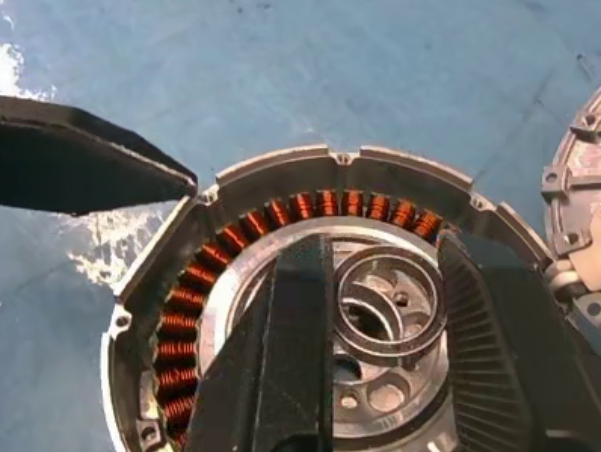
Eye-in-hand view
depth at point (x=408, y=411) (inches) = 5.0
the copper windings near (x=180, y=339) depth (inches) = 5.4
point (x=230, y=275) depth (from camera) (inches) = 5.6
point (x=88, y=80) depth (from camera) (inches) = 8.8
